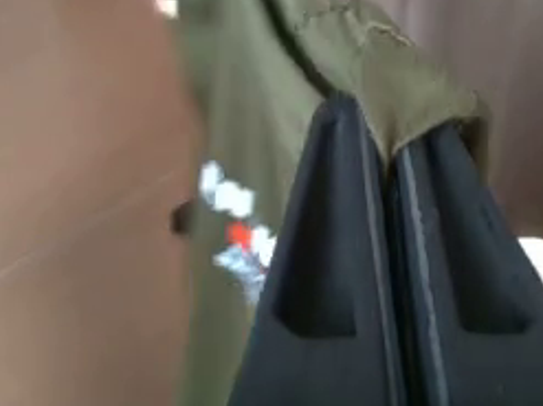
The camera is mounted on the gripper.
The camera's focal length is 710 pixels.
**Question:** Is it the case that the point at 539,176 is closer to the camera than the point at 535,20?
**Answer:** Nope

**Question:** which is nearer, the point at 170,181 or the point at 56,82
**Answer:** point at 170,181

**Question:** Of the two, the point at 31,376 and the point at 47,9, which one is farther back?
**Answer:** point at 47,9

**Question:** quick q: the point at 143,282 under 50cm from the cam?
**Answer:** Nope

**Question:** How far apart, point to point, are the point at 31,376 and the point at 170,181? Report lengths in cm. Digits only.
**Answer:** 43

